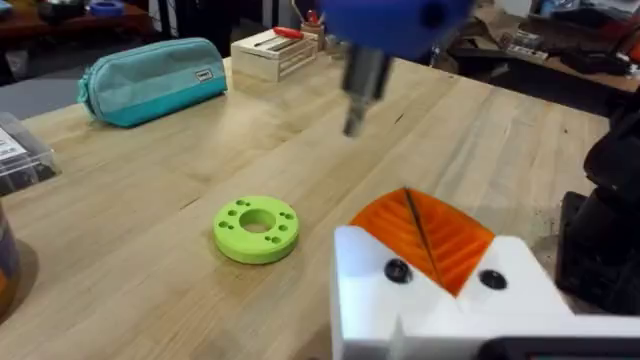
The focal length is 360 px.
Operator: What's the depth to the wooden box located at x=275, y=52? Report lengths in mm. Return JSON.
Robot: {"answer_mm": 683}
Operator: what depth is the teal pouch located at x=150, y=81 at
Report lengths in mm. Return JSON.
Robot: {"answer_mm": 533}
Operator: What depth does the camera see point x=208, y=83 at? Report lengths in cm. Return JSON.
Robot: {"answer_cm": 60.5}
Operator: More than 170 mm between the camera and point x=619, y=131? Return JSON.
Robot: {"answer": true}
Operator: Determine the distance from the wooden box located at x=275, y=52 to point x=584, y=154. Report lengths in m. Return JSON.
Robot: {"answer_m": 0.568}
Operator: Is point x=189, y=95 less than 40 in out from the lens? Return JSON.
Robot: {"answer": true}
